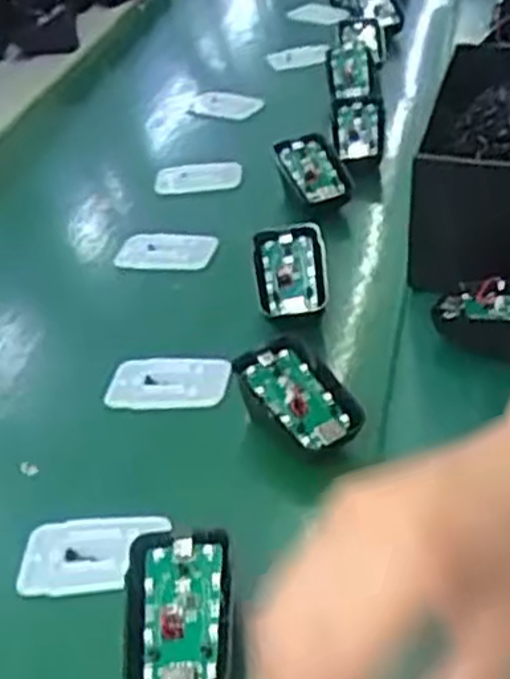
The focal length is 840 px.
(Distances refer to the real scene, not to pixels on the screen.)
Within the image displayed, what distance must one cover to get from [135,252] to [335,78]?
0.285 m

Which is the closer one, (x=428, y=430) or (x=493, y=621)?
(x=493, y=621)

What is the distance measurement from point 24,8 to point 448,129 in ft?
2.034

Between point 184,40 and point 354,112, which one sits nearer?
point 354,112

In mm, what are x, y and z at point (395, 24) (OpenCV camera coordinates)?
(150, -325, 935)

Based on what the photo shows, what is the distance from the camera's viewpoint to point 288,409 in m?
0.429

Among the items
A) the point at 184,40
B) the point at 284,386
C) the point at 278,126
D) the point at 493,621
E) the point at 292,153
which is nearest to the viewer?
the point at 493,621

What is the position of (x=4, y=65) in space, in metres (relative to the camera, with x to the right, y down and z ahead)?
(-0.262, -0.283, 0.973)

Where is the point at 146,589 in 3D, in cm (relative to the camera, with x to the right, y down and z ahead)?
(-4.5, 10.3, 33.9)

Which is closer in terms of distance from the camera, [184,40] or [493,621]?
[493,621]

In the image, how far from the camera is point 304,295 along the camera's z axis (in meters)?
0.524

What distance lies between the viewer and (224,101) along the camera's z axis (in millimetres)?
828

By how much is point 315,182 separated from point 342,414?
0.253m

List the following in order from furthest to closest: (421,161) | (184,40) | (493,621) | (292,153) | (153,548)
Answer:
(184,40), (292,153), (421,161), (153,548), (493,621)

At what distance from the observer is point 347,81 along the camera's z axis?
795mm

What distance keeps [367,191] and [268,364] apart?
0.873ft

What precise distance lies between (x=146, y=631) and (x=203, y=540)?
4.4 centimetres

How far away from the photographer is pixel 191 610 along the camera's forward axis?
0.330 meters

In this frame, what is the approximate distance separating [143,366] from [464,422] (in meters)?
0.192

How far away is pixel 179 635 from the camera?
0.324 metres

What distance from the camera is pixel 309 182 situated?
0.633 m

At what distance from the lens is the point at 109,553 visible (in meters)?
0.388

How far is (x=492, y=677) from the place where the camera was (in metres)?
0.197
